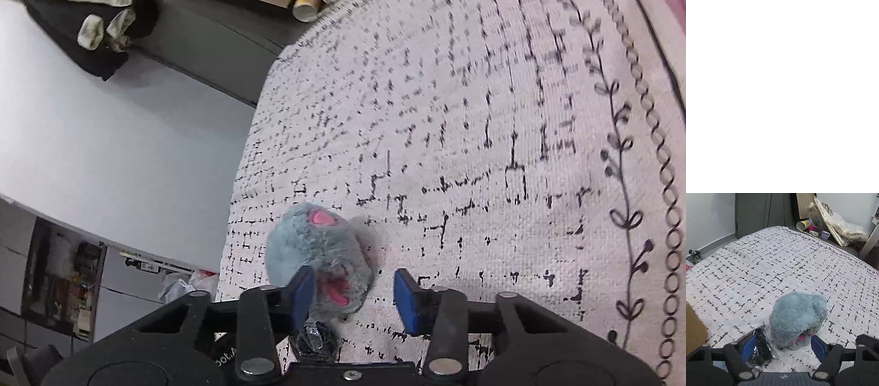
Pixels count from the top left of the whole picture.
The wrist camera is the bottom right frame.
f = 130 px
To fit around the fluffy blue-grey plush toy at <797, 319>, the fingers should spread eight centimetres.
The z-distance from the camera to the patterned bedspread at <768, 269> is thirty-four centimetres.
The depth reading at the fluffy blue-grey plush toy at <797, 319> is eighteen centimetres.
